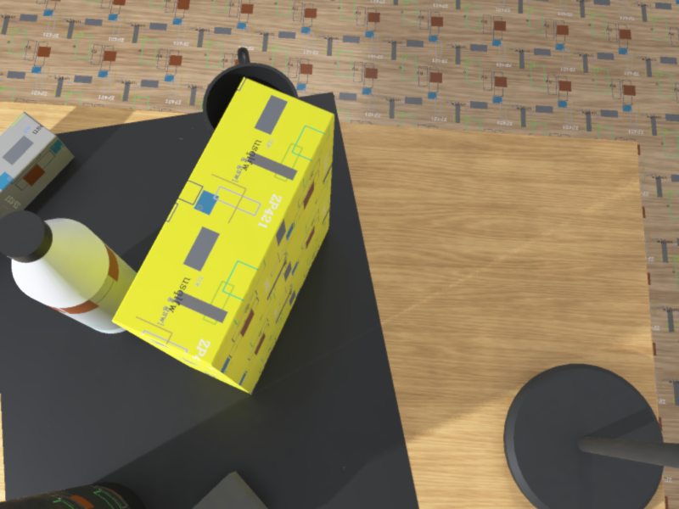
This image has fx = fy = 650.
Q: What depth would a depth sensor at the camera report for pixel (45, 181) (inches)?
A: 23.7 in
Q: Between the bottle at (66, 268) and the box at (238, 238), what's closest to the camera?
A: The box
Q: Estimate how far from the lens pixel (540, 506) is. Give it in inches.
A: 20.9 in
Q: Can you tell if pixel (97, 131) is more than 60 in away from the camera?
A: Nope
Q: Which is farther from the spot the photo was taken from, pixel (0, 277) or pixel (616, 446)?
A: Pixel (0, 277)
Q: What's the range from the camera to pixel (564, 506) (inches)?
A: 20.8 in
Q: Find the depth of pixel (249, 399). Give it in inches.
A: 22.1 in
